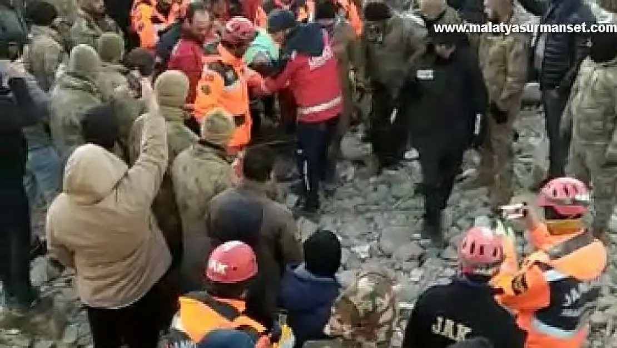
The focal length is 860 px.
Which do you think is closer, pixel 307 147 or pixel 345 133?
pixel 307 147

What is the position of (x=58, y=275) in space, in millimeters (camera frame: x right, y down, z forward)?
(-2099, 853, 7203)

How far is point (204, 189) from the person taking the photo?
5.53 metres

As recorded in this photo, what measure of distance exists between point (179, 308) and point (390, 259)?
343 cm

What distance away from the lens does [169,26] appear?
8461 mm

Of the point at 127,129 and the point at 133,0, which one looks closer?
the point at 127,129

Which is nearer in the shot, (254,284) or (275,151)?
(254,284)

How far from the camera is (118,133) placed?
5602 mm

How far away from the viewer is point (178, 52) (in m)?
7.51

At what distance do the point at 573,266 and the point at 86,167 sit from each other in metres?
2.64

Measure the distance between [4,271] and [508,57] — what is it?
14.7 ft

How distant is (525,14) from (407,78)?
6.86 feet

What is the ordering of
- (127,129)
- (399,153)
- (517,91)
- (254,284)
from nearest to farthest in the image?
(254,284)
(127,129)
(517,91)
(399,153)

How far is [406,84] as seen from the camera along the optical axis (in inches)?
279

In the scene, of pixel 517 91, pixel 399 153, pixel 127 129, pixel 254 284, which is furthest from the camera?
pixel 399 153

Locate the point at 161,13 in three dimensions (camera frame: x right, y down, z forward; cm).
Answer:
(-155, -169, 907)

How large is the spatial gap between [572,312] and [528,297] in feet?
0.95

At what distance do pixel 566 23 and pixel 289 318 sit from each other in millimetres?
4146

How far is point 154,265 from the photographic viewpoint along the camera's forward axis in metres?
5.40

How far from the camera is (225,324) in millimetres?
3973

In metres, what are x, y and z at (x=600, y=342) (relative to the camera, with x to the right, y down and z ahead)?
(2.11, 1.21, 6.20)

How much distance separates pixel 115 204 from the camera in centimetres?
490

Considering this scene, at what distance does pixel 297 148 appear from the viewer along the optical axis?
25.7ft
